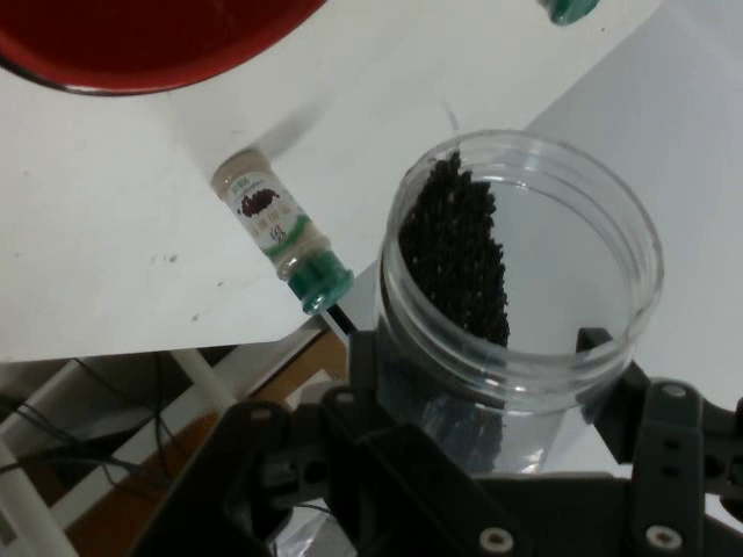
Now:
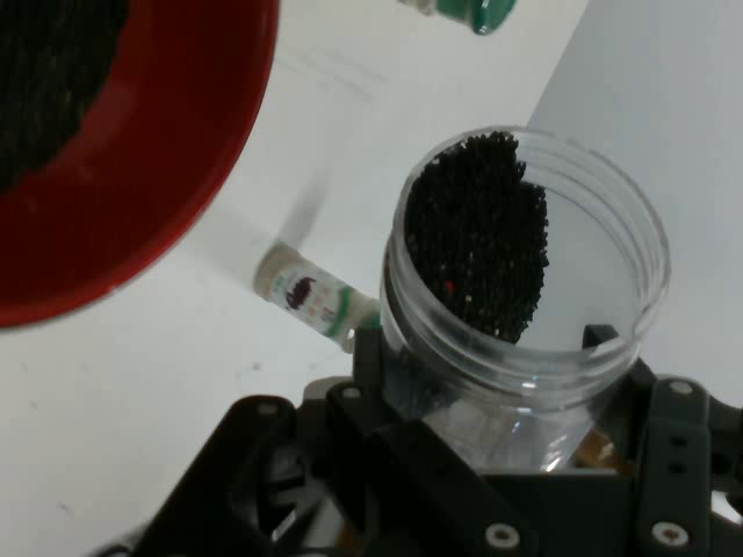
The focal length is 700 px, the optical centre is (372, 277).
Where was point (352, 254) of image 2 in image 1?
[307, 194]
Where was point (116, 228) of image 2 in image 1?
[155, 34]
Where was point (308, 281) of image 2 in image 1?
[271, 194]
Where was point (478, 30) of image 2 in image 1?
[556, 19]
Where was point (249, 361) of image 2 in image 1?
[171, 251]
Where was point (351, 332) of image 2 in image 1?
[293, 259]
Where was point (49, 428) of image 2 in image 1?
out of view
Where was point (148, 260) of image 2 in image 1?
[173, 81]
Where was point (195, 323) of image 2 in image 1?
[145, 185]
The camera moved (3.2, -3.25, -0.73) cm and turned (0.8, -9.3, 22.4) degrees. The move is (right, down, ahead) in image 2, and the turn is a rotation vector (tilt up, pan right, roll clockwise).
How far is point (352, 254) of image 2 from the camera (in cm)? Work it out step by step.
In image 1: (307, 194)
Lens distortion: small
Without the rotation = (307, 194) rotated by (-0.8, 9.3, -22.4) degrees = (393, 213)
Shift in x = 393 - 352 = 41 px
Pixels from centre = 393 - 372 = 21 px
Depth = (focal length * move right - pixels from centre * move ahead) / shift = (700 * 3.2 - 21 * (-0.73)) / 41 = (2240 - (-15.33)) / 41 = 2255.33 / 41 = 55.0 cm
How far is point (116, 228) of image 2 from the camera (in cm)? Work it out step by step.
In image 1: (155, 34)
Lens distortion: small
Without the rotation = (155, 34) rotated by (-0.8, 9.3, -22.4) degrees = (203, 130)
Shift in y = 130 - 228 = -98 px
Pixels from centre = 130 - 277 = -147 px
Depth = (focal length * move down - pixels from centre * move ahead) / shift = (700 * (-3.25) - (-147) * (-0.73)) / (-98) = (-2275 - 107.31) / (-98) = -2382.31 / (-98) = 24.3 cm
